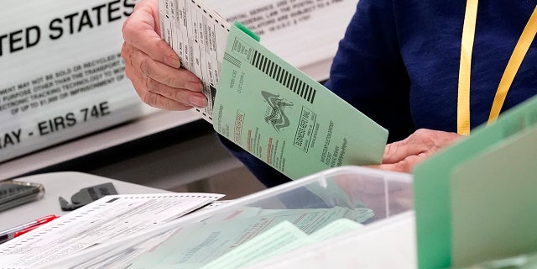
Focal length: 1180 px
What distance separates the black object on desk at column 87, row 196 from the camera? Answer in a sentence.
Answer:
The range from the camera to the black object on desk at column 87, row 196 is 5.9 feet.
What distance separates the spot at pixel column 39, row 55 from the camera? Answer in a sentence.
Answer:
The range from the camera to the spot at pixel column 39, row 55 is 7.1 feet.
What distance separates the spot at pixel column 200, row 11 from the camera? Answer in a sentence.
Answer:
The range from the camera to the spot at pixel column 200, row 11 is 4.7 feet.
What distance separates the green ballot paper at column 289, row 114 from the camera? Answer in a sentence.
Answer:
The range from the camera to the green ballot paper at column 289, row 114 is 4.4 feet.
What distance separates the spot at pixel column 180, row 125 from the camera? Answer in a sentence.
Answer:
The range from the camera to the spot at pixel column 180, row 125 is 7.6 feet.
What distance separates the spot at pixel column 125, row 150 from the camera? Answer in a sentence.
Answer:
The range from the camera to the spot at pixel column 125, row 150 is 7.5 feet.
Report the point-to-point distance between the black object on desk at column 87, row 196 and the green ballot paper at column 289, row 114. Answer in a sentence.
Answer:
The estimated distance from the green ballot paper at column 289, row 114 to the black object on desk at column 87, row 196 is 1.8 feet.
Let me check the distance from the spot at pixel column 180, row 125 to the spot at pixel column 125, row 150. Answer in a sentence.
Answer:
The real-world distance between the spot at pixel column 180, row 125 and the spot at pixel column 125, row 150 is approximately 0.4 feet.
